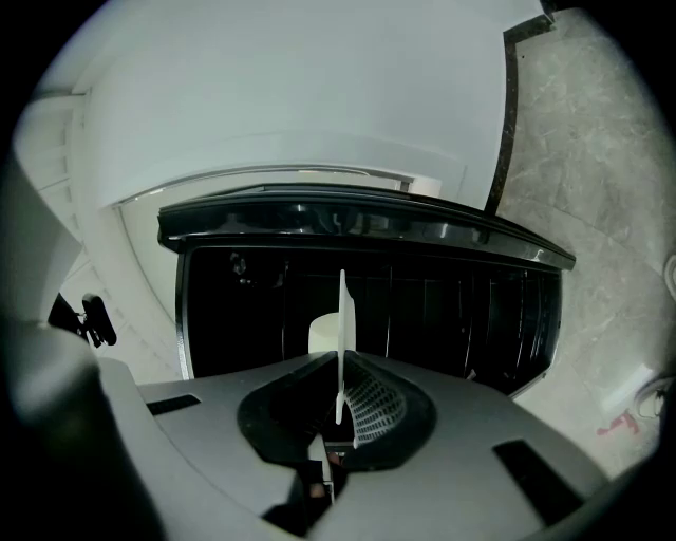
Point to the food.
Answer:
(323, 336)

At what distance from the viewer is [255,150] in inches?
19.19

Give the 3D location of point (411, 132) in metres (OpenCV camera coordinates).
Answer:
(0.254, -0.498, 0.442)

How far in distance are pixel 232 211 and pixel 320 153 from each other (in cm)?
50.3

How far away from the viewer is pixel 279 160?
1.728 ft

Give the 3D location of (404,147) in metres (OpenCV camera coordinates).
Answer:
(0.235, -0.458, 0.485)

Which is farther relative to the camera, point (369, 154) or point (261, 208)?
point (369, 154)

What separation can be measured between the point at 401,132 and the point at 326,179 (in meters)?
0.449

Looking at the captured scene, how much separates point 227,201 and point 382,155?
0.575 m

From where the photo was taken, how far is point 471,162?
49.0 centimetres

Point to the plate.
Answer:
(343, 328)

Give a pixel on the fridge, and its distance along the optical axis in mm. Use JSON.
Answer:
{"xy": [445, 316], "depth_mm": 537}

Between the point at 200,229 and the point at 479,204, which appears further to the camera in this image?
the point at 479,204

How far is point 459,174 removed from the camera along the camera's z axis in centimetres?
53.5

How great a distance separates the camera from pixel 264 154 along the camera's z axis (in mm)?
506

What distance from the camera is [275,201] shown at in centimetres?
16.9

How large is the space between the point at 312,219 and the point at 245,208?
83mm

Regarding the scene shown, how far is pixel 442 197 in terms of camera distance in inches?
23.77

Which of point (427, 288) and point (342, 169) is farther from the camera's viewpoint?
point (342, 169)

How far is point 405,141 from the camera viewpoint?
467 millimetres
